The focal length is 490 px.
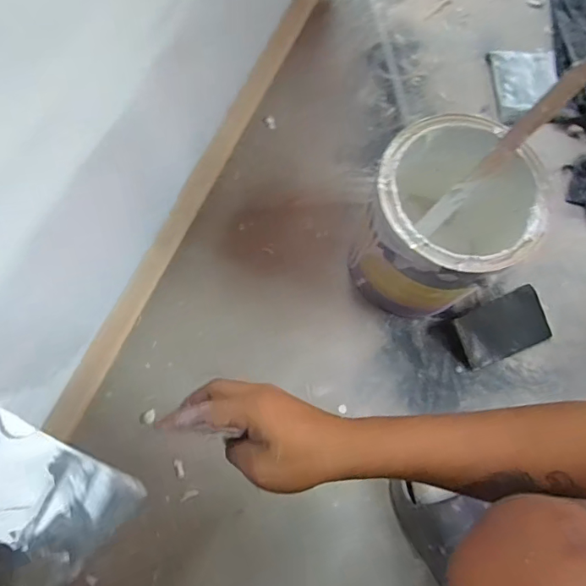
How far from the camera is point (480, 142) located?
523mm

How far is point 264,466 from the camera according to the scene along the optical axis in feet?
1.216

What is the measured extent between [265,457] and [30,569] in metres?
0.158

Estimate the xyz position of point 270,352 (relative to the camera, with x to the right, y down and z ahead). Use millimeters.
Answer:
(-29, 72, 636)

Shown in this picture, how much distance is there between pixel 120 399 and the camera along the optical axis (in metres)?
0.605

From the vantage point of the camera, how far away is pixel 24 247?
336 mm

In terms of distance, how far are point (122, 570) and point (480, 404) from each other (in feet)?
1.512

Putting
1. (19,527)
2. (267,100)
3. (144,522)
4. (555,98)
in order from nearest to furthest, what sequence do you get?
(19,527) → (555,98) → (144,522) → (267,100)

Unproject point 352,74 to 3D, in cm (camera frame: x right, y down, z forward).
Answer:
(9.3, -34.3, 73.8)

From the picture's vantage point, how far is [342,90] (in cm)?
73.2

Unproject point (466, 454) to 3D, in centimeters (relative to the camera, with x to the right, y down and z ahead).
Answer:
(12.6, 11.5, 36.7)

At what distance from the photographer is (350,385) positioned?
0.629 meters

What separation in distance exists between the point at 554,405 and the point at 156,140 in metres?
0.394

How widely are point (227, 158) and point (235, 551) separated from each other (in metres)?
0.483

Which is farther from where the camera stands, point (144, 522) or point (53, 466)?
point (144, 522)

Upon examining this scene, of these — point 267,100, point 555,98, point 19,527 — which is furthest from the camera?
point 267,100

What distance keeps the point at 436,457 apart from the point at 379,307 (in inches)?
11.11

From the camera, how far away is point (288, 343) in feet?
2.094

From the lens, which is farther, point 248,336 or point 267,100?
point 267,100

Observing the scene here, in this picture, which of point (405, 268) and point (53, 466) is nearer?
point (53, 466)

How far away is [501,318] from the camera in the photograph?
0.625 m

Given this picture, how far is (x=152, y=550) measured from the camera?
1.890ft

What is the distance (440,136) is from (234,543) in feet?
1.734
